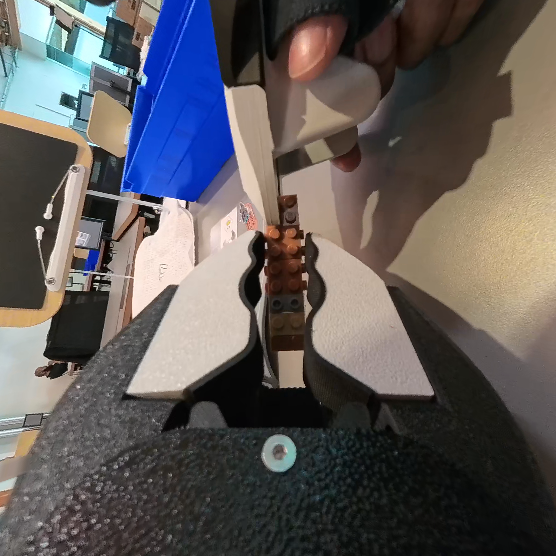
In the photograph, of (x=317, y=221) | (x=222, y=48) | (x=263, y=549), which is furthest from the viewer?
(x=317, y=221)

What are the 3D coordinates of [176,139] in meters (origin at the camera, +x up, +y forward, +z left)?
(0.158, 0.312, 0.114)

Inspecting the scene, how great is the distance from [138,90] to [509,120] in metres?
0.523

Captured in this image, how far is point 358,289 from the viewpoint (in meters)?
0.092

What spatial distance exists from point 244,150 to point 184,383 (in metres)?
0.087

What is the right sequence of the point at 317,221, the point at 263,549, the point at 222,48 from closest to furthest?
the point at 263,549, the point at 222,48, the point at 317,221

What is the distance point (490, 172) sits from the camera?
0.397 feet

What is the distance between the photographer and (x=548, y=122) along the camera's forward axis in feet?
0.348

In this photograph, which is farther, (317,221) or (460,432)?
(317,221)

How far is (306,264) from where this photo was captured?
12.6 centimetres

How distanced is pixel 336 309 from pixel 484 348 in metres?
0.078

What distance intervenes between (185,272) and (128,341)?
12.91 inches

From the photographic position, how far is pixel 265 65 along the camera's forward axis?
10.3cm

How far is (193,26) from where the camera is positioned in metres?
0.204

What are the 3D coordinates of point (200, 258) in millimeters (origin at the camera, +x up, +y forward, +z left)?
(29, 389, 106)

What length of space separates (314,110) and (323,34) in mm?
24

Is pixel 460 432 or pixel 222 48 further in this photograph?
pixel 222 48

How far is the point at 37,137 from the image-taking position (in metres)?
0.459

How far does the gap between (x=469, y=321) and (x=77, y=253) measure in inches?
183.01

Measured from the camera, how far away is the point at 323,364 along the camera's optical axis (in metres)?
0.070

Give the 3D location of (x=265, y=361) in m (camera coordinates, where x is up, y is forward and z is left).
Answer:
(-0.062, 0.221, 0.010)

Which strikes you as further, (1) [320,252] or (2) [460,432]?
(1) [320,252]

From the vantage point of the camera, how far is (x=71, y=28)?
4.217 metres
